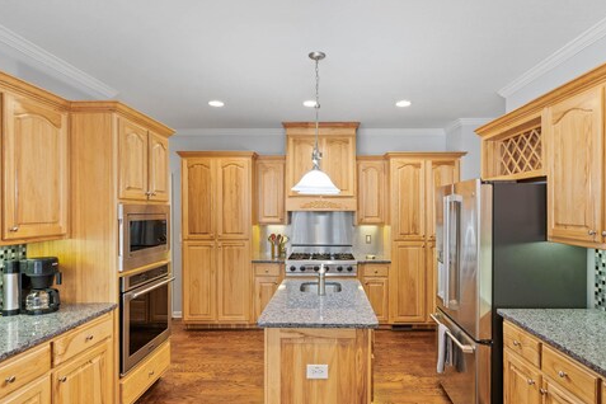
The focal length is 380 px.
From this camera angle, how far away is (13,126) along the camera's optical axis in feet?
7.34

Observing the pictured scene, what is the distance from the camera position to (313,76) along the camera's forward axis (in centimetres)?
328

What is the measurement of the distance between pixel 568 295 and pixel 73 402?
305 cm

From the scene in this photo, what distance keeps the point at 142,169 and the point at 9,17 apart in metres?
1.15

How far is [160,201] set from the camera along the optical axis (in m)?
3.30

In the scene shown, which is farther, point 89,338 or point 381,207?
point 381,207

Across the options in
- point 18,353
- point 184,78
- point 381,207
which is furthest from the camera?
point 381,207

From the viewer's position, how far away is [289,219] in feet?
16.9

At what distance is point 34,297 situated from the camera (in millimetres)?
2378

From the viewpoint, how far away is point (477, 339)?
93.1 inches

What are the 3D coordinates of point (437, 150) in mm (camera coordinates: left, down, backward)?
(-1849, -699, -5116)

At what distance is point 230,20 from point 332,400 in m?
2.33

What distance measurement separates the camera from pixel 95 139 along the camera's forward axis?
2.66 metres

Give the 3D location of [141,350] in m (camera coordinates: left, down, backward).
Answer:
(1.19, 1.10, -2.88)

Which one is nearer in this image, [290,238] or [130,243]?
[130,243]

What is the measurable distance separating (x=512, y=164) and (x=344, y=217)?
2.52m

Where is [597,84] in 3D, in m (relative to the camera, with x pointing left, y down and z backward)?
(-1.54, -0.61, -1.90)

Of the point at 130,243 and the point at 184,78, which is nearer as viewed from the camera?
the point at 130,243

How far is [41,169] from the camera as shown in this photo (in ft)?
7.99

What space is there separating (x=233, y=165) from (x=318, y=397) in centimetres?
326

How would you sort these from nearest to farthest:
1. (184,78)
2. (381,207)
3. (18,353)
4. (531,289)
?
(18,353)
(531,289)
(184,78)
(381,207)

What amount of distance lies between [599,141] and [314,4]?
5.54ft

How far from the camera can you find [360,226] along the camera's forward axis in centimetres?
520
